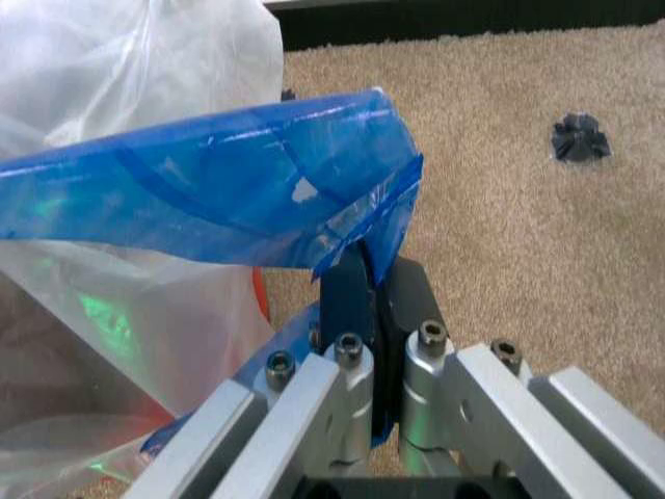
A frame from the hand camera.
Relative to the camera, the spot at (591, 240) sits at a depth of 13.1 inches.
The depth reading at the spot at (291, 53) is 18.1 inches.
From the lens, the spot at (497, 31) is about 17.2 inches away.
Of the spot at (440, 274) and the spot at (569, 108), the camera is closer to the spot at (440, 274).
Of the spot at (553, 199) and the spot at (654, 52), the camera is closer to the spot at (553, 199).
